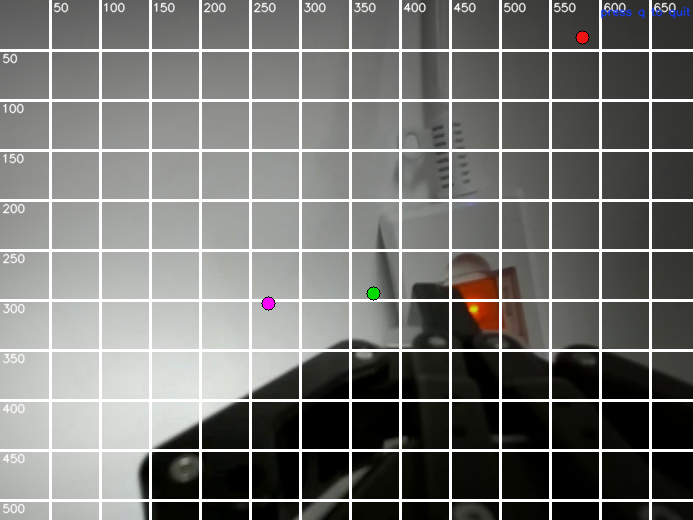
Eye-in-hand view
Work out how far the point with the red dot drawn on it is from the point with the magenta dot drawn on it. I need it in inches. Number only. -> 6.5
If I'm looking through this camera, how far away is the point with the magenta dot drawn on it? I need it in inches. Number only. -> 8.8
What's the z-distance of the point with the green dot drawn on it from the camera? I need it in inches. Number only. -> 8.7
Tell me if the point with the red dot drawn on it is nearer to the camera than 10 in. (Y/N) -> Y.
